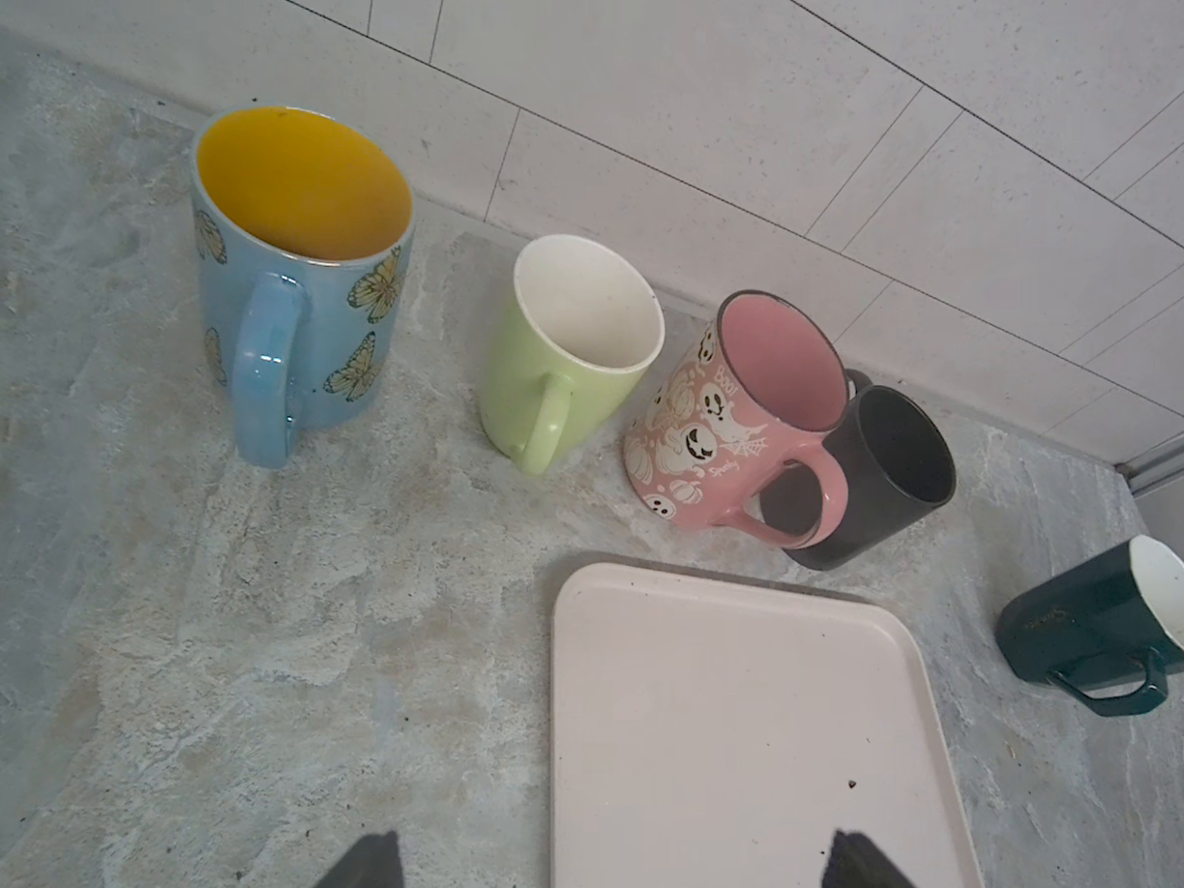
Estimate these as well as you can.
Query: Measuring x from the photo's centre, increasing to the right, is the black mug at (886,490)'s horizontal error positive or negative?
Result: positive
Query: Suppose a fan blew on the blue butterfly mug at (299,192) from the side that faces the centre of the picture. Which way would it get pushed, right or left?
Result: left
Query: Moving sideways, through which edge could the black mug at (886,490) leave the frame only after the longer trip: left or right?
Result: left
Query: From the camera's view, the space between the blue butterfly mug at (299,192) and the light green mug at (582,305) lies on which side of the blue butterfly mug at (299,192), left or right?
Result: right
Query: If a vertical crop line were drawn between the dark teal mug at (1118,623) and the pink mug at (751,401), which side, left or right, should you keep to retain the pink mug at (751,401)?
Result: left
Query: For an arm entering from the right edge of the camera's view, which of the light green mug at (582,305) or the dark teal mug at (1118,623) is first in line?
Result: the dark teal mug
